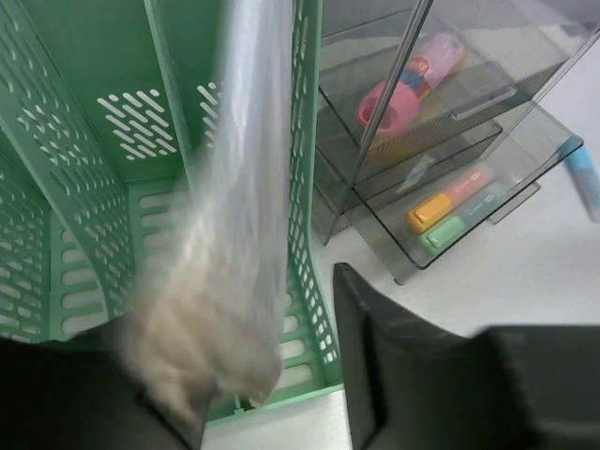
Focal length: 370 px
Is the orange highlighter located at (422, 217) leftward or rightward of the gripper?
1. right
2. left
Answer: 1.
Project the fingertip-to-orange highlighter located at (422, 217) vector onto the approach axis: how long is it?
1. 21 centimetres
2. 14 centimetres
3. 30 centimetres
Answer: 2.
